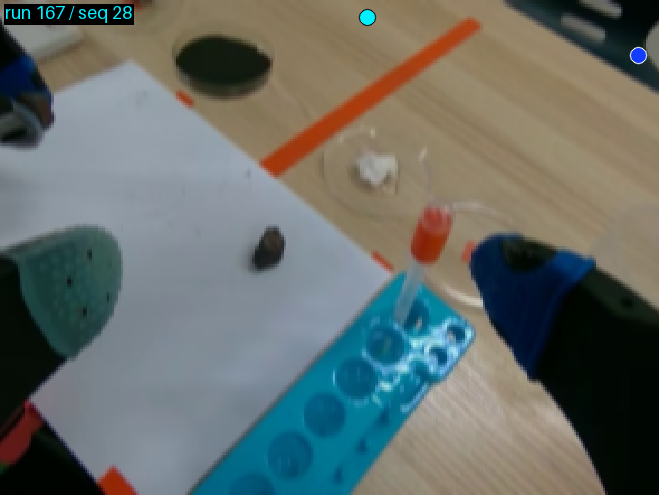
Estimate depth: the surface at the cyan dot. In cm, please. 47.4 cm.
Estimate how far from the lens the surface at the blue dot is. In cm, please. 85.0 cm.
